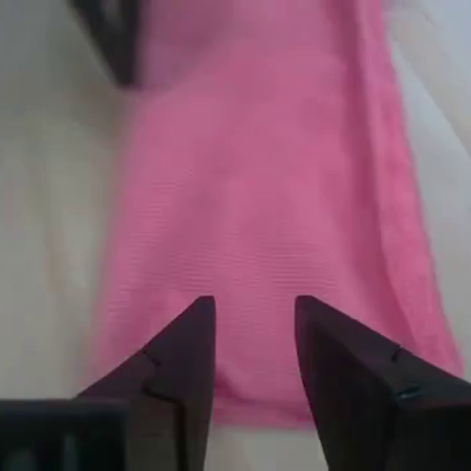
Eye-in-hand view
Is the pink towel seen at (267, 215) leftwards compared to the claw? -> nope
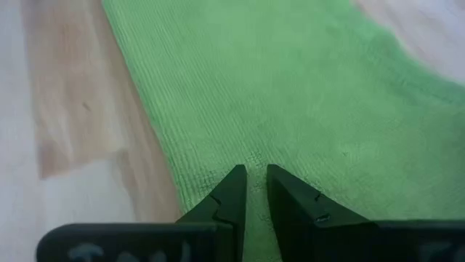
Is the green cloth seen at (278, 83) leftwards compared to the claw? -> nope
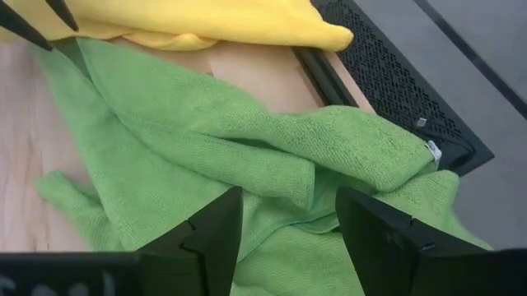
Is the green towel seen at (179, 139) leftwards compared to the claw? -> yep
